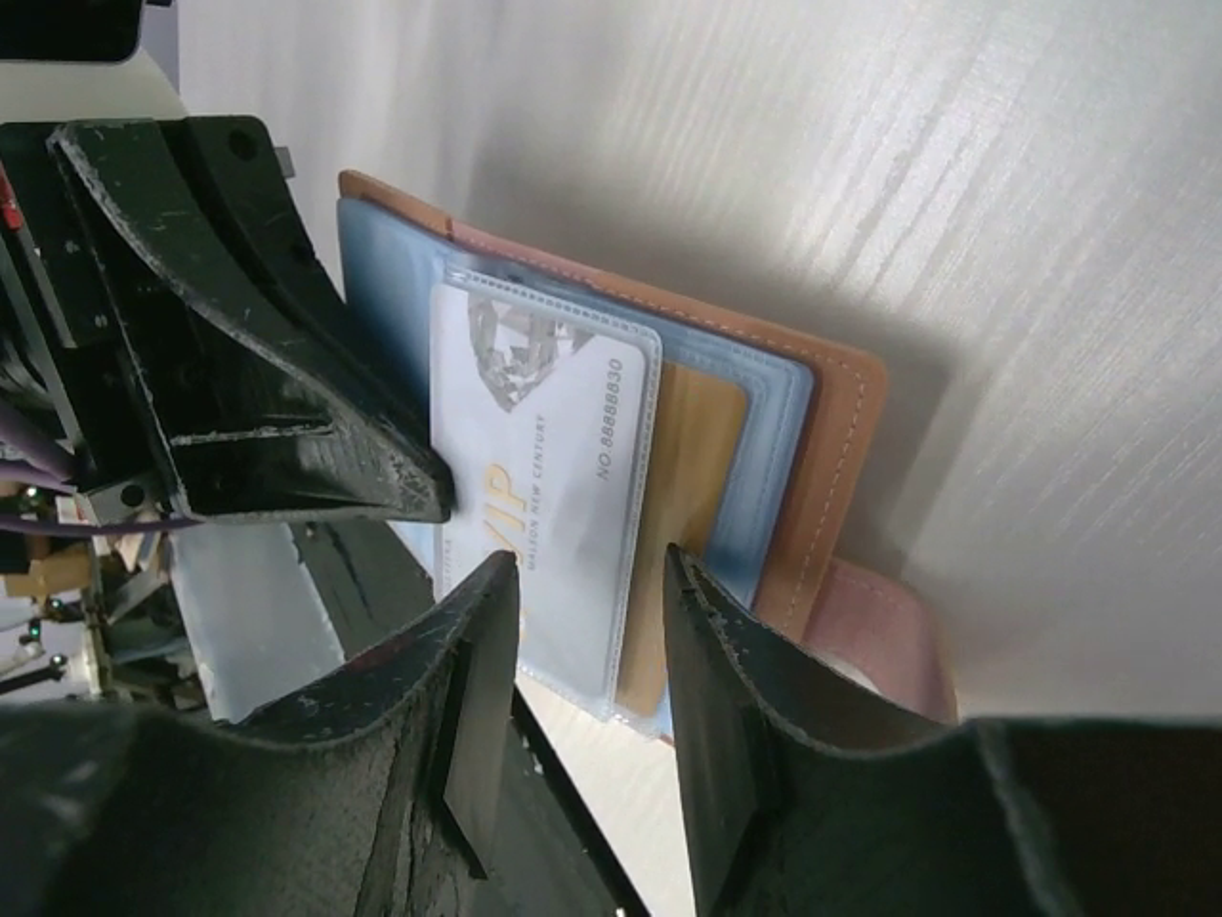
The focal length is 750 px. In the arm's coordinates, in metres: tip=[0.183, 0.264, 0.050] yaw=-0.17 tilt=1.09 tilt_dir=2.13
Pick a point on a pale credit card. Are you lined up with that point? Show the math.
Pale credit card: at (541, 396)
Where the gripper would land if lowered vertically: (622, 559)
Offset right in the picture ≈ -0.014 m
Offset up in the picture ≈ 0.033 m
Picture right, in the arm's axes = (cos(yaw), sin(yaw)) = (cos(-0.17), sin(-0.17)) = (0.986, -0.169)
Picture up, in the arm's axes = (-sin(yaw), cos(yaw)) = (0.169, 0.986)
Move = offset right × picture right + offset up × picture up = -0.014 × (0.986, -0.169) + 0.033 × (0.169, 0.986) = (-0.008, 0.035) m
New position = tip + move = (0.183, 0.264) + (-0.008, 0.035) = (0.175, 0.299) m
Distance to move = √((-0.008)² + 0.035²) = 0.036 m
Lined up (within 0.02 m)? 0.036 ≥ 0.02, so no
